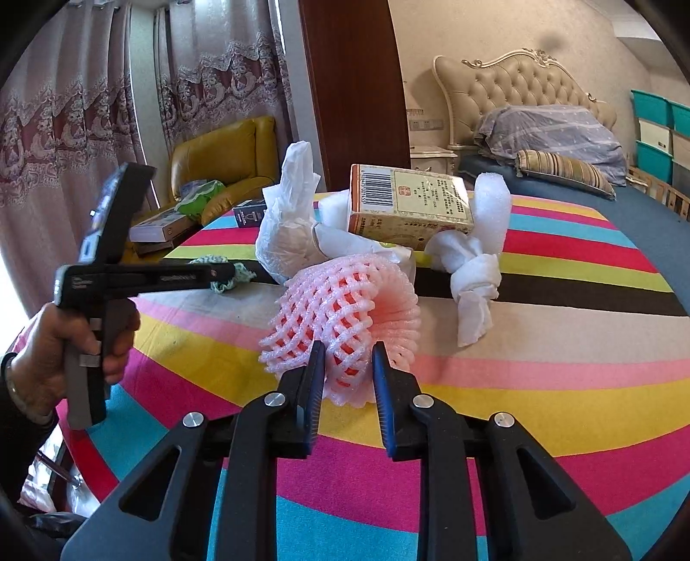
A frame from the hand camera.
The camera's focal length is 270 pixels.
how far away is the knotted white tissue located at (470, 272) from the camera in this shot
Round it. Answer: About 18 cm.
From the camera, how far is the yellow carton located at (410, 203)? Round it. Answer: About 19 cm.
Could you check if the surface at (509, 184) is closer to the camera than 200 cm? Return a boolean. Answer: True
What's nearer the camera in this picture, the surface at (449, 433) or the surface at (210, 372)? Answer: The surface at (449, 433).
